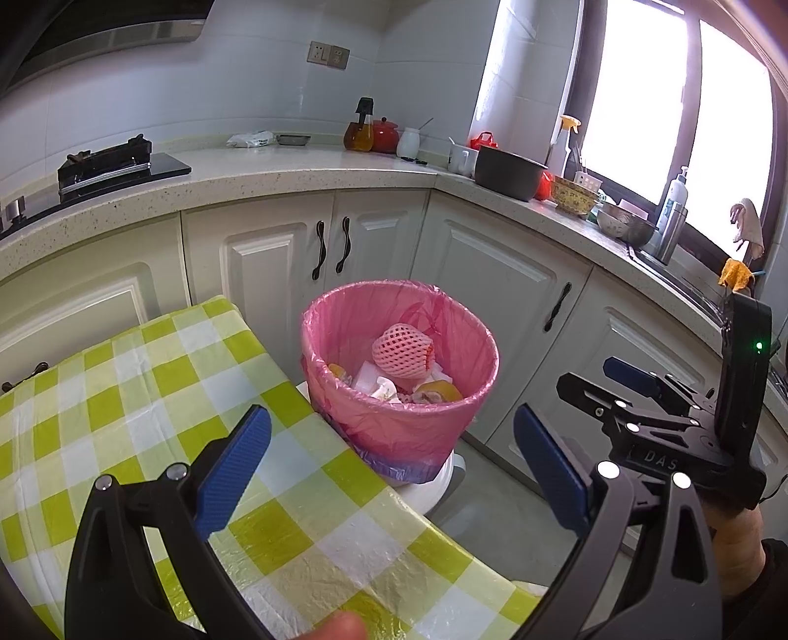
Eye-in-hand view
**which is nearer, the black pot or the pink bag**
The pink bag

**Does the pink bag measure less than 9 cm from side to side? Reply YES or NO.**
NO

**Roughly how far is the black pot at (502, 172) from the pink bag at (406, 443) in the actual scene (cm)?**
61.4 cm

